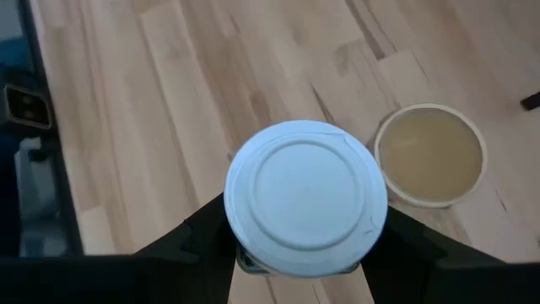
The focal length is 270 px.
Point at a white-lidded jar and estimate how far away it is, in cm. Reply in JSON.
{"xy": [305, 196], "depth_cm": 7.3}
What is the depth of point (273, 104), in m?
0.28
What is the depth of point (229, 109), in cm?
29.3
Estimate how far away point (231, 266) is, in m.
0.09
